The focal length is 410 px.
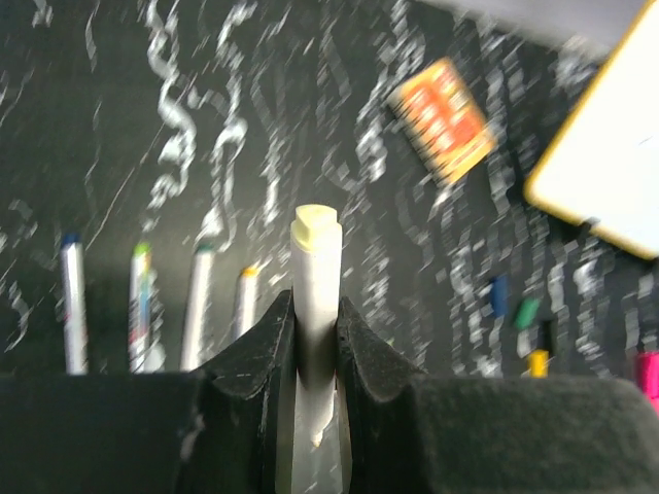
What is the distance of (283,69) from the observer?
34.2cm

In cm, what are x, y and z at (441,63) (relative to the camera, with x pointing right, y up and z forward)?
(12.3, 19.2, 41.4)

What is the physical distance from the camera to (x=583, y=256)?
1.592 ft

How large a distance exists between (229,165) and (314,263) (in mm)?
214

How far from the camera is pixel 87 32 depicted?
28.2 centimetres

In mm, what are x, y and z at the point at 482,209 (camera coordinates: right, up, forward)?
(168, 42, 423)

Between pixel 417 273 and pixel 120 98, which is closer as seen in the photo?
pixel 120 98

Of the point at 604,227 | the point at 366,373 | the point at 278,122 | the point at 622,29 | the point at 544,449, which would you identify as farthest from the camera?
the point at 622,29

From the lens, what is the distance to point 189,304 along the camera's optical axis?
0.956ft

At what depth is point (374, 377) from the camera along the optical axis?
0.073m

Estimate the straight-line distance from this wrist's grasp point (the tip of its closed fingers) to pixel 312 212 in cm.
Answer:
3.8

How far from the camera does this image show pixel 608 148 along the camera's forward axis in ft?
1.337

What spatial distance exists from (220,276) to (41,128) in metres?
0.155

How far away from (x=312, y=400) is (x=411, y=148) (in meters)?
0.300

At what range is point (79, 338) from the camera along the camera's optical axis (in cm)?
26.0

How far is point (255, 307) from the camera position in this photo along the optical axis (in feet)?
1.038

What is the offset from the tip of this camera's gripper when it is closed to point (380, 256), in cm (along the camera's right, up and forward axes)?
(5.5, 1.2, 21.8)

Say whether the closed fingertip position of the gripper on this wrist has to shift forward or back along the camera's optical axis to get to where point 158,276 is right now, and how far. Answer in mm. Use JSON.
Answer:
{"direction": "forward", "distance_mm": 140}

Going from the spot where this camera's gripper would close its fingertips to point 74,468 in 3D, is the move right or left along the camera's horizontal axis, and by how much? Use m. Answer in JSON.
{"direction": "left", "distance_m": 0.016}

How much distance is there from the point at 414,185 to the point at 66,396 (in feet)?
1.246

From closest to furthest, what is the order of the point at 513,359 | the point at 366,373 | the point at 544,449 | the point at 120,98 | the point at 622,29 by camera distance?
the point at 544,449 → the point at 366,373 → the point at 120,98 → the point at 513,359 → the point at 622,29

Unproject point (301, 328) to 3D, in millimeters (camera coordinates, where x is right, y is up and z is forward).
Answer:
(-7, -27, 137)

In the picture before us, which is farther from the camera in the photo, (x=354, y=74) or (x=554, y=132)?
(x=554, y=132)

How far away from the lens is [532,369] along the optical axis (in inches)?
17.04

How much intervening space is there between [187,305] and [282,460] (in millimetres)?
234

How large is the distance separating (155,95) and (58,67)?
6.3 cm
